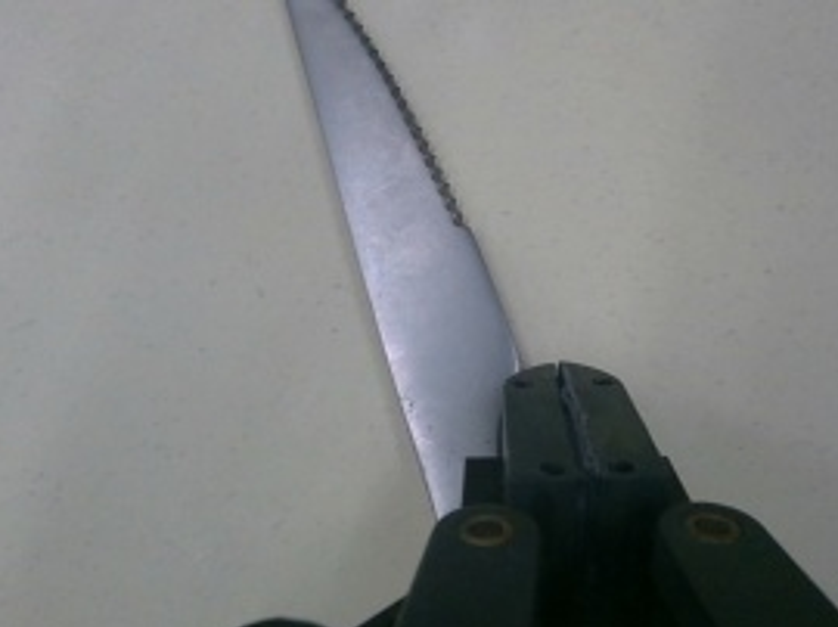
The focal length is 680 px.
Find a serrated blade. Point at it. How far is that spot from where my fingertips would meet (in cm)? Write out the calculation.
Where the fingertips would meet: at (560, 417), depth ≈ 11.4 cm
Serrated blade: at (411, 265), depth ≈ 10.9 cm
Ahead = object depth - fingertip depth = 10.9 - 11.4 = -0.5 cm
Right of the fingertips ≈ -2.4 cm
Down from the fingertips ≈ -2.5 cm
Distance = sqrt(ahead^2 + right^2 + down^2) = sqrt((-0.5)^2 + (-2.4)^2 + (-2.5)^2) = 3.5 cm
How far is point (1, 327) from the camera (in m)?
0.120
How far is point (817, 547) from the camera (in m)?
0.115
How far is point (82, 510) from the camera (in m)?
0.114
